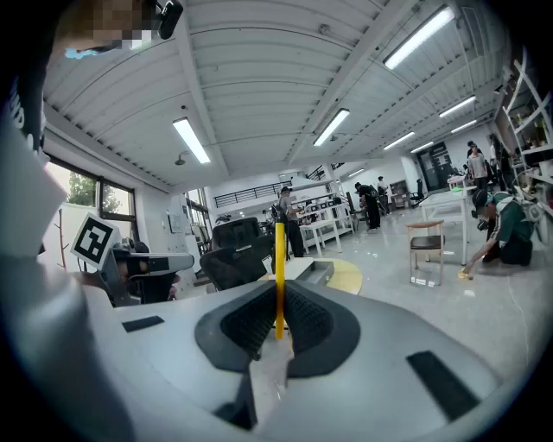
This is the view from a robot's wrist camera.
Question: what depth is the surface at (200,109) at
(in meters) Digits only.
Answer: 1.293

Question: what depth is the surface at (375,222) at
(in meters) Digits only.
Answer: 3.323

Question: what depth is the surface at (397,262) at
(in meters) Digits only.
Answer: 1.442

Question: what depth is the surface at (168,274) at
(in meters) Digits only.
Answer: 0.165

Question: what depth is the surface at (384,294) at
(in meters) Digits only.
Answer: 1.037

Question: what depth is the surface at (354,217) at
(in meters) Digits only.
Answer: 3.896

